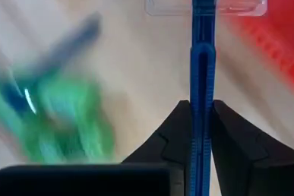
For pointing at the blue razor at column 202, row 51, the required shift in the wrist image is up.
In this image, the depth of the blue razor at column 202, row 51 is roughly 9 centimetres.
